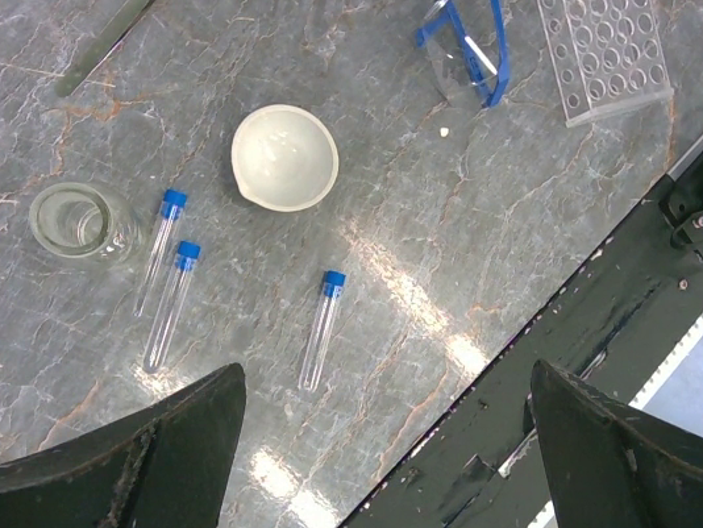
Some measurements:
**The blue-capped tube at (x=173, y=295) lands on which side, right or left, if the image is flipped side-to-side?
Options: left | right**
right

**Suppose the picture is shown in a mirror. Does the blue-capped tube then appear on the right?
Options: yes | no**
yes

